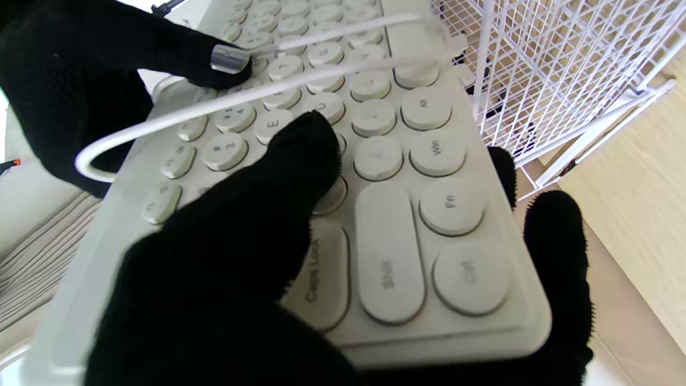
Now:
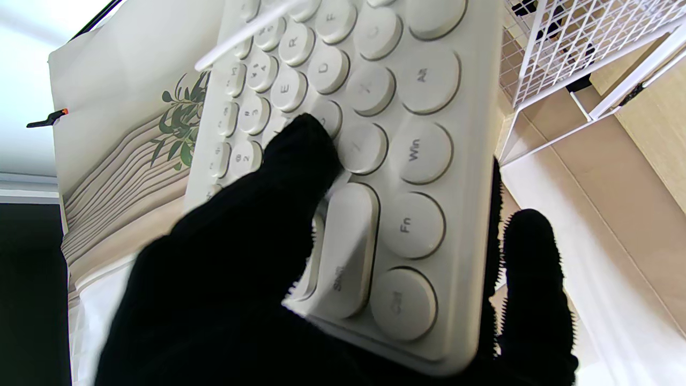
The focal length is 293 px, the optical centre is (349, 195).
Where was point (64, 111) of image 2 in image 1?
[16, 162]
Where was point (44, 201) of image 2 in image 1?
out of view
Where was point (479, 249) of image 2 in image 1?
moved
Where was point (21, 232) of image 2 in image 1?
out of view
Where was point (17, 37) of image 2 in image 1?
out of view
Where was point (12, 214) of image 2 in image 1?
out of view
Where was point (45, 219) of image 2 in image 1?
out of view
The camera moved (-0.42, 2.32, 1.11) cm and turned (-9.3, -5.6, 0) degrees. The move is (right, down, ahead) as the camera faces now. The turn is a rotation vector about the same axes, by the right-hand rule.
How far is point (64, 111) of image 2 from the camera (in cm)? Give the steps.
In image 1: (16, 162)
Lens distortion: too large to triangulate
Depth ≈ 94.5 cm
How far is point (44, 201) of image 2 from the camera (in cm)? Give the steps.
In image 1: out of view, so can't triangulate
Depth ≈ 182.1 cm
